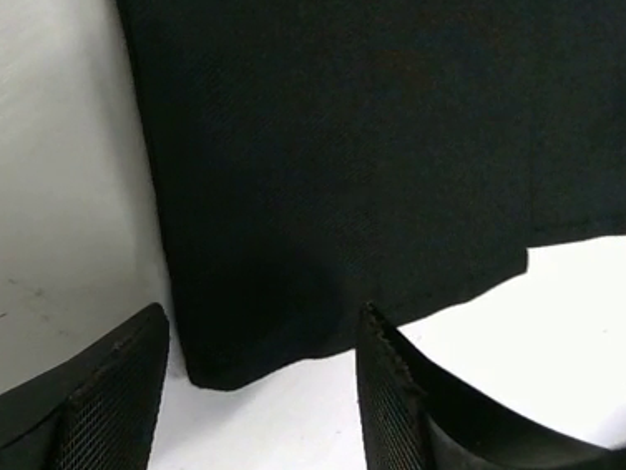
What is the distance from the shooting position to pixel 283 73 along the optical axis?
134 millimetres

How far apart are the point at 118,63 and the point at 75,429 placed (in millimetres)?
70

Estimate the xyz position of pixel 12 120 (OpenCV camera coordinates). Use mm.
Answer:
(-54, -21, 115)

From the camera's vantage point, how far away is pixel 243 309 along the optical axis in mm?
154

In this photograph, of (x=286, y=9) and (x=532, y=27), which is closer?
(x=286, y=9)

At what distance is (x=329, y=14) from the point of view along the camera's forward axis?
134 mm

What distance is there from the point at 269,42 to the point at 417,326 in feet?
0.365

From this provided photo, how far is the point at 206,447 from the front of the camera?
0.173m

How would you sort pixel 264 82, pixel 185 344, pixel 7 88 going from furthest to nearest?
pixel 185 344 > pixel 264 82 > pixel 7 88

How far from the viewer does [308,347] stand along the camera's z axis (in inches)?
6.63

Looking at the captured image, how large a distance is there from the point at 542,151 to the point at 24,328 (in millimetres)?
139

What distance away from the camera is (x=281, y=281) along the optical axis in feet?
0.510

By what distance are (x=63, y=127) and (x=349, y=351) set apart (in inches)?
3.73

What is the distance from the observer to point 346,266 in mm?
163

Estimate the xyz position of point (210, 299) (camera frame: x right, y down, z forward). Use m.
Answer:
(-0.024, 0.015, 0.150)

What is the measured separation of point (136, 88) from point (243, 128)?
0.023 m

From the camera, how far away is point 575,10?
0.169 metres

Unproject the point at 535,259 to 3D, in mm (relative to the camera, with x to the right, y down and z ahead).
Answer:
(79, 9, 236)

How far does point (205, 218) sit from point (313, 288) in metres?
0.035

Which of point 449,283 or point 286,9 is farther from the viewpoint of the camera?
point 449,283

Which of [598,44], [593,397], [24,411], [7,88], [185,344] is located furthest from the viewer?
[593,397]

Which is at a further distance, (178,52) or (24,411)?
(178,52)

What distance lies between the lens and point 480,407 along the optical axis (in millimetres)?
89
